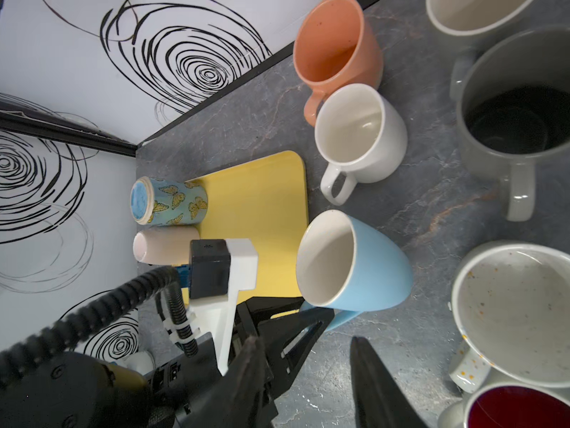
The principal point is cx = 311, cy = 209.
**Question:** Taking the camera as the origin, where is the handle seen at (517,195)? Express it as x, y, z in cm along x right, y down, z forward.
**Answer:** (14.8, -1.2, 16.7)

